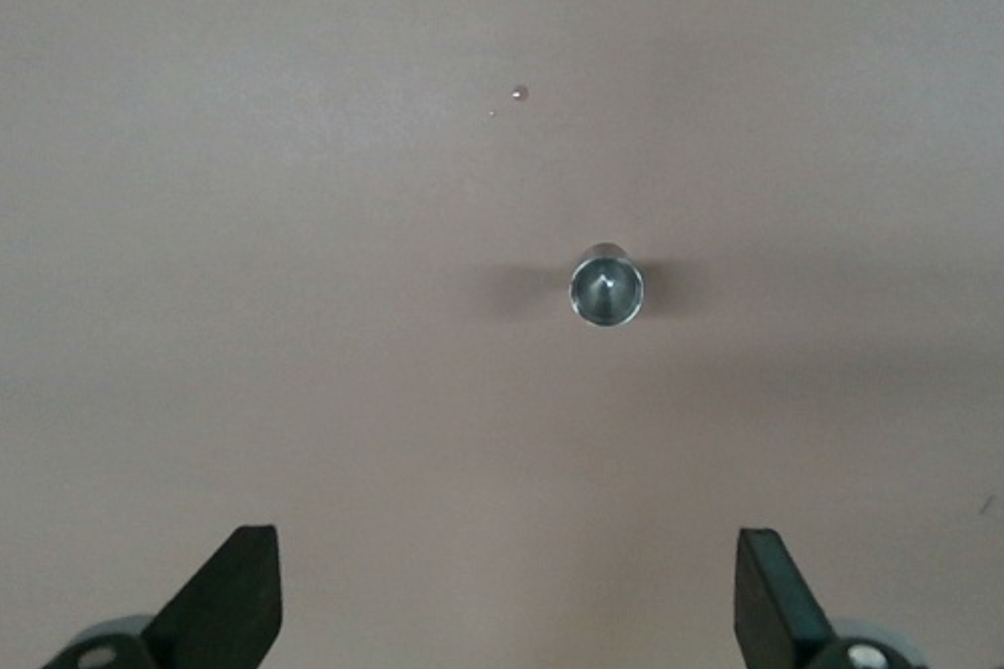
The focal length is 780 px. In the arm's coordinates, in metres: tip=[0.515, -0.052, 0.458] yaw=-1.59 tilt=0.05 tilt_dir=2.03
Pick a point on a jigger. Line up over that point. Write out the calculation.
Jigger: at (606, 287)
Spot straight below the gripper: (569, 295)
Offset right in the image ~ 0.028 m
Offset up in the image ~ 0.020 m
Image right, in the arm's axes = (cos(yaw), sin(yaw)) = (cos(-1.59), sin(-1.59)) = (-0.019, -1.000)
Image up, in the arm's axes = (-sin(yaw), cos(yaw)) = (1.000, -0.019)
Move = offset right * image right + offset up * image up = 0.028 * (-0.019, -1.000) + 0.020 * (1.000, -0.019) = (0.019, -0.028) m
Target = tip + move = (0.515, -0.052) + (0.019, -0.028) = (0.534, -0.080) m
Distance to move = sqrt(0.019**2 + (-0.028)**2) = 0.034 m
Lined up already (within 0.02 m)? 0.034 >= 0.02, so no
